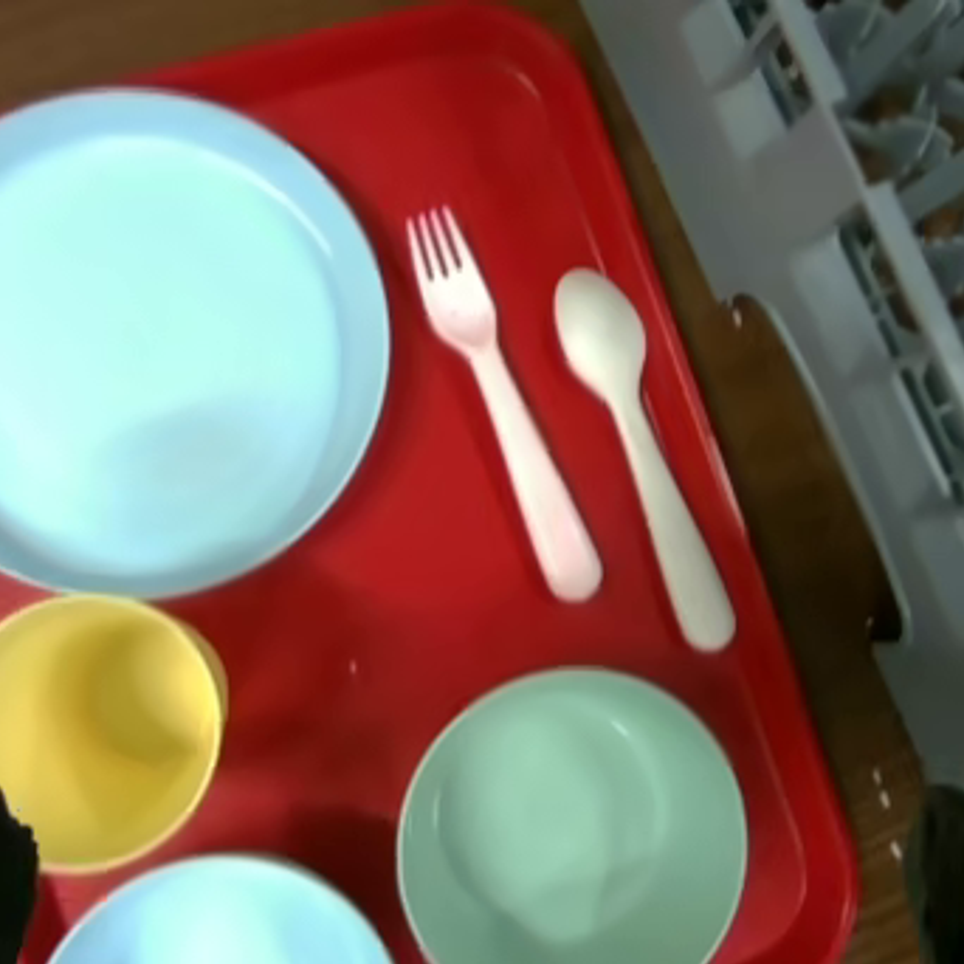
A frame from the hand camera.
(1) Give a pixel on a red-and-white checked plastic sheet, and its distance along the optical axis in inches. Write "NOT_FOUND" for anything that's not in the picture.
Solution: NOT_FOUND
(2) Camera view: the red tray seen at (328, 677) left or right of the gripper? Write "NOT_FOUND" for anything that's not in the picture.
Solution: Left.
(3) if the hand moves 15 inches straight ahead, does it still fall short of the plate seen at (125, 339)
Return a boolean. Write "NOT_FOUND" for anything that's not in the picture.
Solution: False
